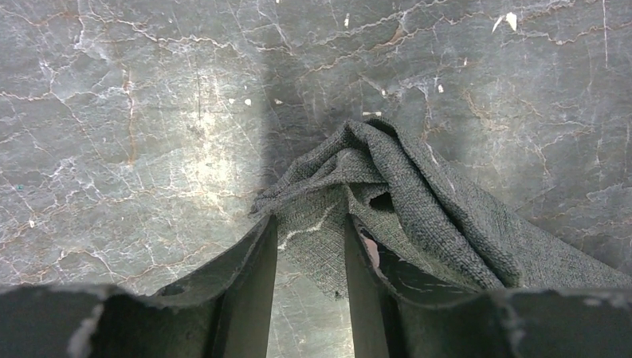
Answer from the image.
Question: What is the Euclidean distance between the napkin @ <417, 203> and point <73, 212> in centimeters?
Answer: Around 16.0cm.

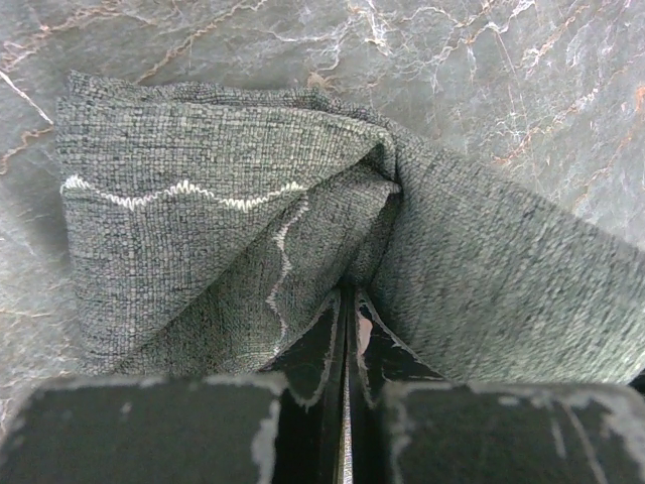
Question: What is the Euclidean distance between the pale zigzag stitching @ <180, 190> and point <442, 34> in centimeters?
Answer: Around 11.5cm.

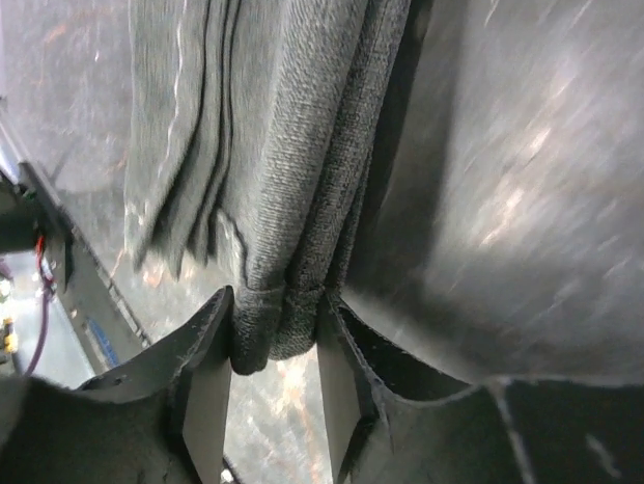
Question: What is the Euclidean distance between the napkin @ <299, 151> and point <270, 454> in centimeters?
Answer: Around 15.5cm.

